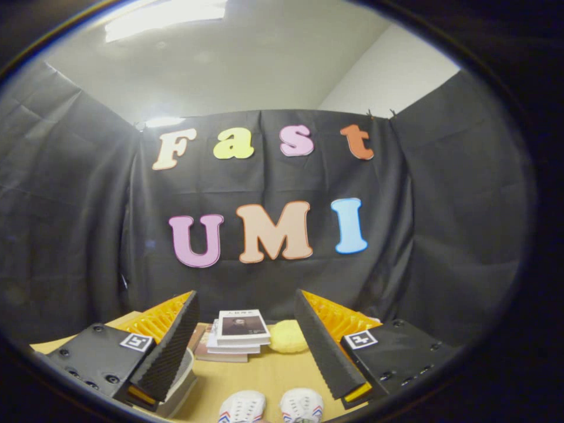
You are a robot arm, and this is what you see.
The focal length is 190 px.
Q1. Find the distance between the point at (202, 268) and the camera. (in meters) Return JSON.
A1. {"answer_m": 0.928}

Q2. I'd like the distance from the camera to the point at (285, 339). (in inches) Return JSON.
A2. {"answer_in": 19.2}

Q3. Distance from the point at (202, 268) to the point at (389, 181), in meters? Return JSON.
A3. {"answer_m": 1.174}

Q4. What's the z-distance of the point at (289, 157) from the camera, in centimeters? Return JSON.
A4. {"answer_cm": 104.0}

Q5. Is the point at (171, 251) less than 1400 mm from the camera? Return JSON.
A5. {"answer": true}

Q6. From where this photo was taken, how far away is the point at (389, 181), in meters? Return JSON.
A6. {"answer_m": 0.971}

